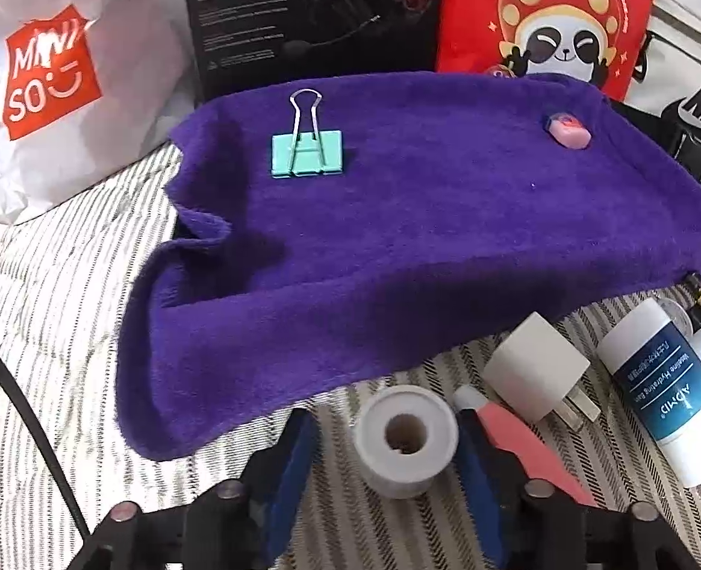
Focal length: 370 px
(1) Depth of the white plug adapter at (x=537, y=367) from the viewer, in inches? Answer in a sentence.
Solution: The distance between the lens and the white plug adapter at (x=537, y=367) is 4.2 inches.
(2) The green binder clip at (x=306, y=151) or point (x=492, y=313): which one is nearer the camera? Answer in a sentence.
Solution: Of the green binder clip at (x=306, y=151) and point (x=492, y=313), the shallower in depth is point (x=492, y=313).
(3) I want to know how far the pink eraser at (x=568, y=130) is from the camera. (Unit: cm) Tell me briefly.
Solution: The pink eraser at (x=568, y=130) sits 23.4 centimetres from the camera.
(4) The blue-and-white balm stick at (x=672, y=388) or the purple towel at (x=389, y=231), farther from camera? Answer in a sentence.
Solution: As for the blue-and-white balm stick at (x=672, y=388) and the purple towel at (x=389, y=231), the farther away is the purple towel.
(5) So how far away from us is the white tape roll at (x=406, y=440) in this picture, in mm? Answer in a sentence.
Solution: The distance between the lens and the white tape roll at (x=406, y=440) is 103 millimetres.
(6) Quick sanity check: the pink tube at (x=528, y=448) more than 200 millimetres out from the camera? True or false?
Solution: false
